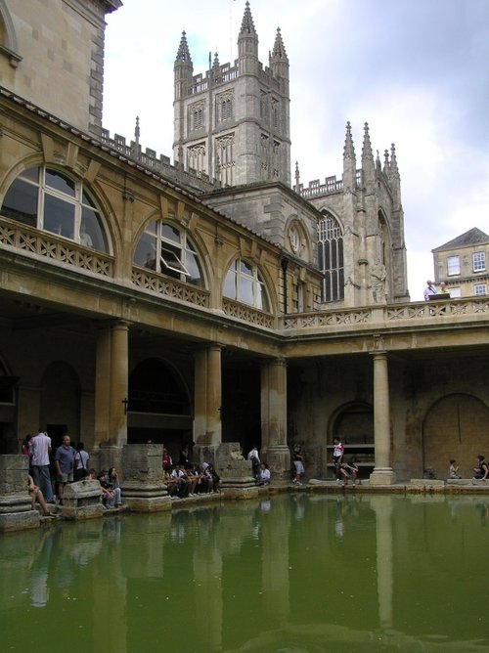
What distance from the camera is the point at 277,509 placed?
1730 centimetres

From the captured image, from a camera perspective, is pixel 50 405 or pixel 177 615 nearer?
pixel 177 615

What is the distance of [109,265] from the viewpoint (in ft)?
61.7

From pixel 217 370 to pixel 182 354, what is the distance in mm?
4947

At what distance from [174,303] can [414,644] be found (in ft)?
50.6

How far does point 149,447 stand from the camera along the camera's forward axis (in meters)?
17.1

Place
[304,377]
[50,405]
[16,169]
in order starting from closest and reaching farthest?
[16,169] → [50,405] → [304,377]

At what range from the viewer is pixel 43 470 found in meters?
15.2

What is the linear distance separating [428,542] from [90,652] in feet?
23.3

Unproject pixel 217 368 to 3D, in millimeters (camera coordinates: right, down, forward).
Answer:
(-840, 1298, 22859)

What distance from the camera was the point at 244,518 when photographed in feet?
50.4

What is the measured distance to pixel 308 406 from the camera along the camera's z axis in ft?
99.0

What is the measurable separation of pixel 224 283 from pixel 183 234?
2.66 metres

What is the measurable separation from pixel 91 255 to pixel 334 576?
38.5 ft

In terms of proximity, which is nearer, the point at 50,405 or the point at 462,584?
the point at 462,584

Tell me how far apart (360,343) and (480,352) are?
175 inches

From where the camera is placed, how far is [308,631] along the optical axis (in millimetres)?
6180

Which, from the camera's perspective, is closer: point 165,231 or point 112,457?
point 112,457

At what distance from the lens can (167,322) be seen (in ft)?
67.1

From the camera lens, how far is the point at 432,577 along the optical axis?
8430 mm

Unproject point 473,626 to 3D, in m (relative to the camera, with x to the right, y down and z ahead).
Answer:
(1.95, 2.54, 6.21)

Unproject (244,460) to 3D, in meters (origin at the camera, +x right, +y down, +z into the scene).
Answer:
(-0.01, 3.83, 20.83)

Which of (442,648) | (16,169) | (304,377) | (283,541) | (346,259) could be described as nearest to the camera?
(442,648)
